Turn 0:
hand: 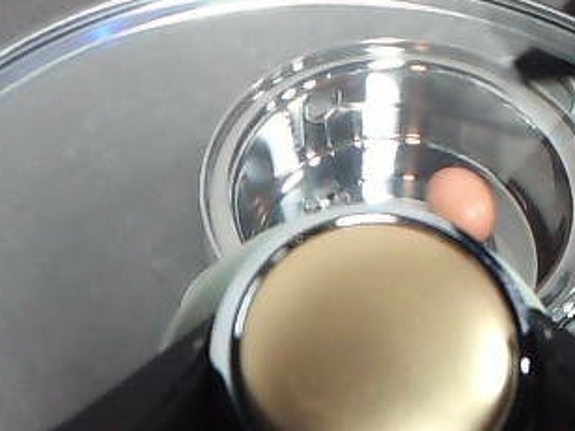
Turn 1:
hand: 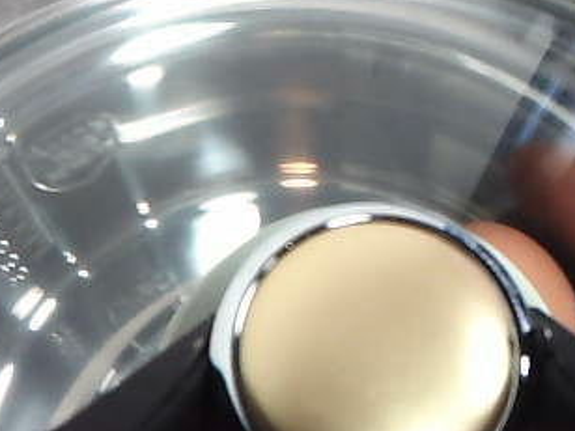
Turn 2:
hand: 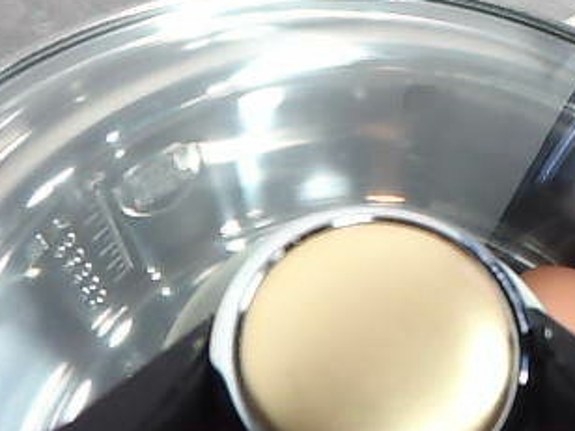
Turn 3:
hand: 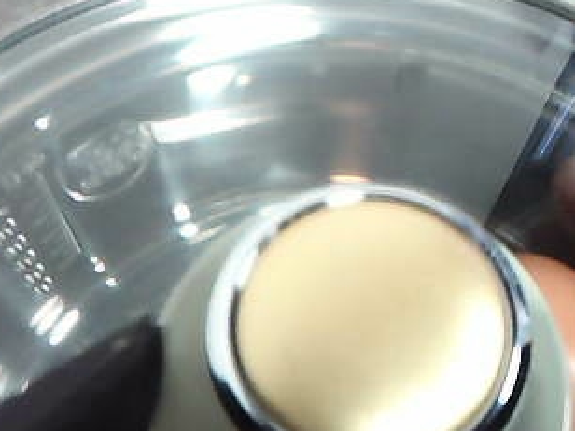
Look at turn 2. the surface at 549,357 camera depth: 11.0 cm.
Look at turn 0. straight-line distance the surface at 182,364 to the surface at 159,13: 15.4 cm.
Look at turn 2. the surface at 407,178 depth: 26.2 cm.
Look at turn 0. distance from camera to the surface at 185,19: 24.7 cm.
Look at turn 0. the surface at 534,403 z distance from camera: 11.4 cm.
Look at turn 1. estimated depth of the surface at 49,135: 24.0 cm.
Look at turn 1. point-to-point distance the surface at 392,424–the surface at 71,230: 17.1 cm.
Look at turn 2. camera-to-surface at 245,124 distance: 24.6 cm.
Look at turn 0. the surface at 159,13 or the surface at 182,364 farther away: The surface at 159,13.
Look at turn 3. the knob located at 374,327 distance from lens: 12.0 cm.
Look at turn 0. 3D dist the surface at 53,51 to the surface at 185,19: 3.7 cm.
